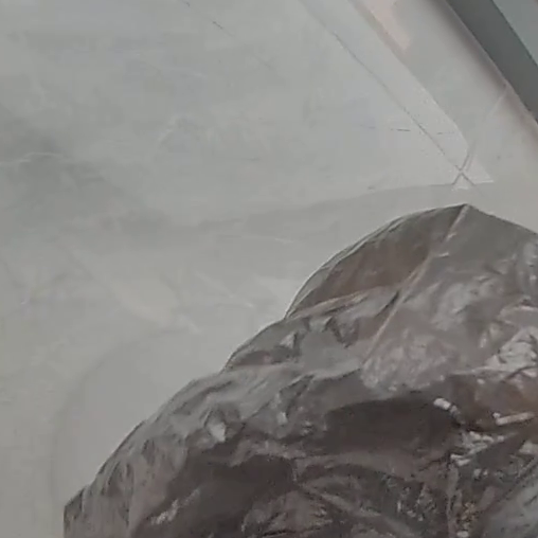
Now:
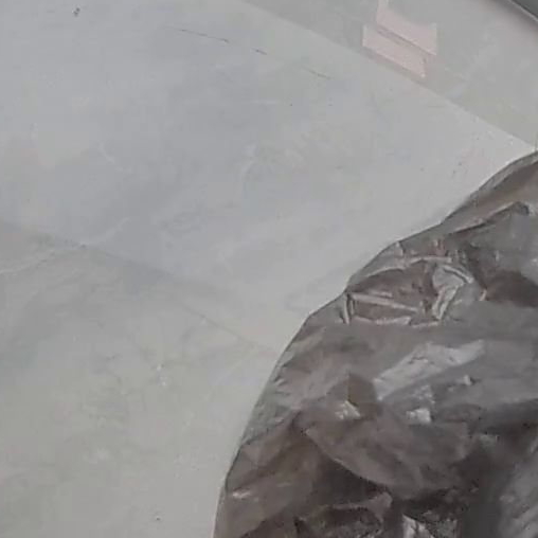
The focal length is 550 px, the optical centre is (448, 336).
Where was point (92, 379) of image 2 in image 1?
out of view
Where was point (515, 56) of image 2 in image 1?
[461, 99]
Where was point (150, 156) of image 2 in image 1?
[78, 97]
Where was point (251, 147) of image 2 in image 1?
[176, 116]
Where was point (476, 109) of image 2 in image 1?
[403, 140]
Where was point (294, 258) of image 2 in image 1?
[182, 234]
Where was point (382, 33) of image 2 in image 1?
[341, 40]
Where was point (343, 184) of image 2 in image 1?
[251, 176]
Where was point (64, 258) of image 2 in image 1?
out of view
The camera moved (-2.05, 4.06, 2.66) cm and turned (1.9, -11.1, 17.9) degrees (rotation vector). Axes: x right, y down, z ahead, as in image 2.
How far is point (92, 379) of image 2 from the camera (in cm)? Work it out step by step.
Same point in image 1: out of view, so can't triangulate
Estimated depth ≈ 27.4 cm
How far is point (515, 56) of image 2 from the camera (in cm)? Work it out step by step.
Same point in image 1: (461, 99)
Lens distortion: too large to triangulate
Estimated depth ≈ 46.4 cm
